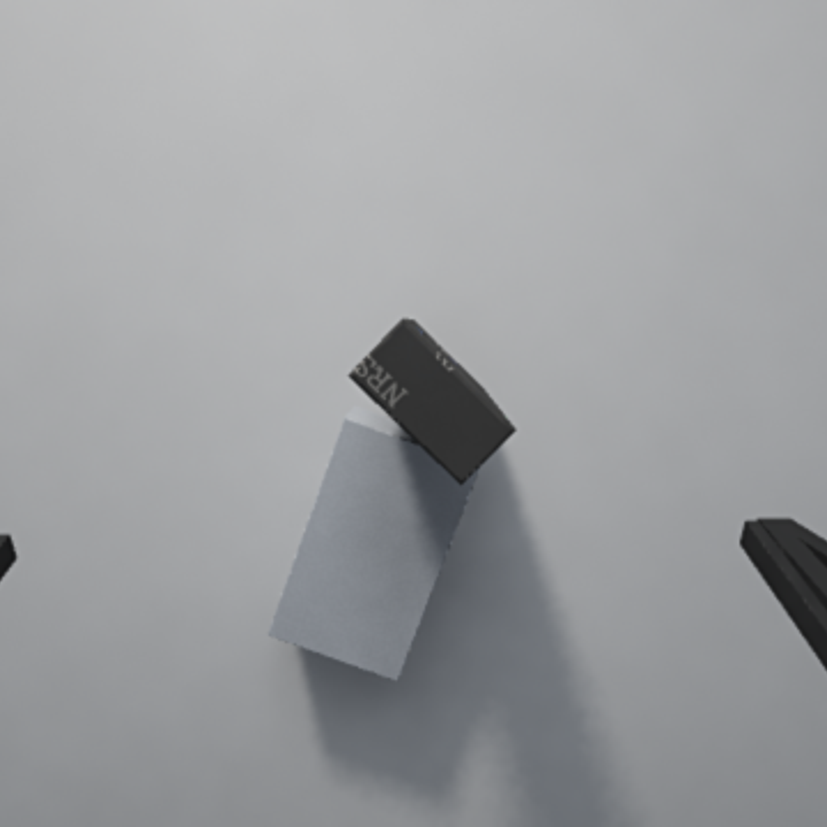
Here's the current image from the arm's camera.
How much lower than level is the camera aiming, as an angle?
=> 83°
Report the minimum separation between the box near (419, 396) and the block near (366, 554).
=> 5 millimeters
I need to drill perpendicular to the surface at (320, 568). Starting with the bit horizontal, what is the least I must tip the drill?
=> 90°
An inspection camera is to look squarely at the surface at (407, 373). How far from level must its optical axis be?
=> 90°
